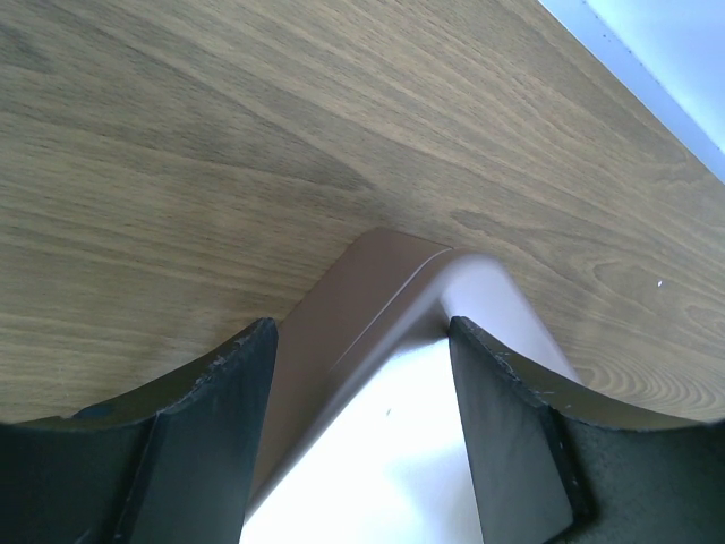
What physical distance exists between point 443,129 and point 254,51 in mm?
94

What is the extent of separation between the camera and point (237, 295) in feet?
0.599

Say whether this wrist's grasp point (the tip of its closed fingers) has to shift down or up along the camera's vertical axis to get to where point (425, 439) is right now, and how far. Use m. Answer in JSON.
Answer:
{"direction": "down", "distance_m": 0.042}

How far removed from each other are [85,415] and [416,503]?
0.136 meters

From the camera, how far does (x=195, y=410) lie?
8.3 centimetres

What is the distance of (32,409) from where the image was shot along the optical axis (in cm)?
15.5

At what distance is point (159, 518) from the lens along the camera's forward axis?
0.070m

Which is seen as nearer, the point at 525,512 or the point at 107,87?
the point at 525,512

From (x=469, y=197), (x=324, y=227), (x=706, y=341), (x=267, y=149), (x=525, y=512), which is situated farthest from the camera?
(x=706, y=341)

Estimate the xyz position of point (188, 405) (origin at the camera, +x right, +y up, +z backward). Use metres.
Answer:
(-0.032, -0.024, -0.080)

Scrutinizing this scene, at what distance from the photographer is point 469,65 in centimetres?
21.2

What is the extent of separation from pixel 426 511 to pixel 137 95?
0.188m

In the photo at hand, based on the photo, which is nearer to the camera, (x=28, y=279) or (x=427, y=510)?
(x=28, y=279)

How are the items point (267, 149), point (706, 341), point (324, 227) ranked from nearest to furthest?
point (267, 149) < point (324, 227) < point (706, 341)

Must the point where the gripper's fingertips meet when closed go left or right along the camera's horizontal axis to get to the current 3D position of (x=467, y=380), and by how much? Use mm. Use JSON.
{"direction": "right", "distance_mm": 31}

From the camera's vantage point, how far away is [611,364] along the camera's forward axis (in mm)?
340

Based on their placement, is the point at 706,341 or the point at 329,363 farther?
the point at 706,341

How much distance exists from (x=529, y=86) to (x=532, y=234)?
0.082 metres

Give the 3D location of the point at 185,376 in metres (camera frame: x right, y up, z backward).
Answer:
(-0.039, -0.022, -0.095)

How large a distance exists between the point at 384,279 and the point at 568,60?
0.177 metres

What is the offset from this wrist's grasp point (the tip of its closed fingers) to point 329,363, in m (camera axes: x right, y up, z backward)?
(-0.011, -0.013, -0.005)

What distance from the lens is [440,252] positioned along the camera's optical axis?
159 mm

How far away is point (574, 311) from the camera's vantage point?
0.300 m

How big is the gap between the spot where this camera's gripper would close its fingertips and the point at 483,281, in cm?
4.7

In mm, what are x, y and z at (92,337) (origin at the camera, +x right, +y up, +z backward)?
(-100, -22, -159)

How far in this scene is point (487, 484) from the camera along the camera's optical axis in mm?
107

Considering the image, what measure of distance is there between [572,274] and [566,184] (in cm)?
6.1
